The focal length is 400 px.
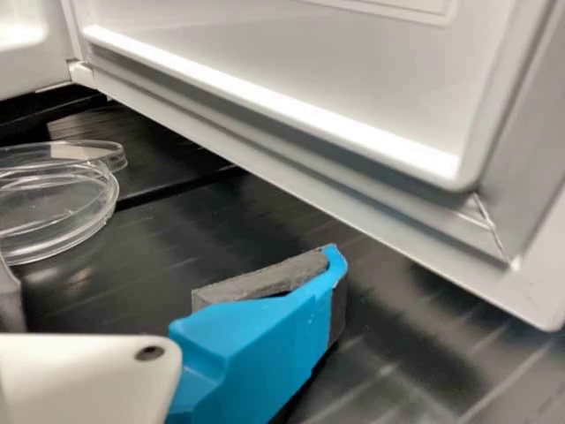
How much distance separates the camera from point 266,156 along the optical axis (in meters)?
0.194

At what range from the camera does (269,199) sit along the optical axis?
0.854 feet

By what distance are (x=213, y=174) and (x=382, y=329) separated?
0.548 ft

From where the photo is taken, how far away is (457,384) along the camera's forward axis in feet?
0.518

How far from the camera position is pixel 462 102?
0.118 m

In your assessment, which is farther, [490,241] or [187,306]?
[187,306]

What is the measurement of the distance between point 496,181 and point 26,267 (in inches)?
8.66

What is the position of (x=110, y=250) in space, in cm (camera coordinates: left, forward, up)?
(9.4, 21.9, -2.2)

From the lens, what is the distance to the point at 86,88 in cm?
33.4

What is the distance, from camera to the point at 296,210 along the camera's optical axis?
0.822 feet

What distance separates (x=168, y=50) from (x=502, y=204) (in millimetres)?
185

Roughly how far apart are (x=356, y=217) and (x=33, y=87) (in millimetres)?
276

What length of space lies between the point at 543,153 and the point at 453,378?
0.324ft

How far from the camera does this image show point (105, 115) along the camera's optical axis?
36.5 centimetres

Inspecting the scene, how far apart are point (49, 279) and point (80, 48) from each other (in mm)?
187

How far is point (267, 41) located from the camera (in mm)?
163

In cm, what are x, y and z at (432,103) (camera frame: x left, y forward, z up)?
(-4.7, 12.4, 3.3)

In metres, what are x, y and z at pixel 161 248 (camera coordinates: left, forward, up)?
(0.067, 0.221, -0.022)

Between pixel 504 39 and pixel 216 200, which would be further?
pixel 216 200

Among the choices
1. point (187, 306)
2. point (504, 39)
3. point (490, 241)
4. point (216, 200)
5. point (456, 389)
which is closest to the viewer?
point (504, 39)

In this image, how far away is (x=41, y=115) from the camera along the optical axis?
303 mm

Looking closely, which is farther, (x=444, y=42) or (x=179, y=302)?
(x=179, y=302)

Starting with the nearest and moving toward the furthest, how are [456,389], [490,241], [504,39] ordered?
[504,39] < [490,241] < [456,389]
